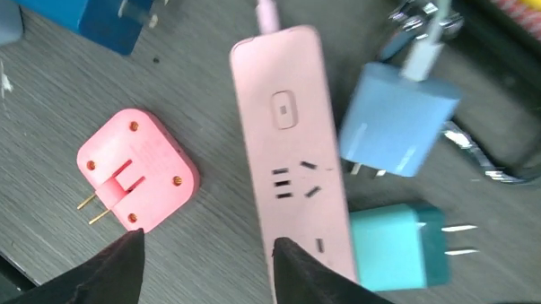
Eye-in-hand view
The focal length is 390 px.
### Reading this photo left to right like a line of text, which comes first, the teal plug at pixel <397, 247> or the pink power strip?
The pink power strip.

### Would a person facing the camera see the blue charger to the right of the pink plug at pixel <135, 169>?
No.

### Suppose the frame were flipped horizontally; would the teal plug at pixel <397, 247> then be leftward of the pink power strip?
Yes.

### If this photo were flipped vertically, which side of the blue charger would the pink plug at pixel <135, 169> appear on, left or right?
Left.

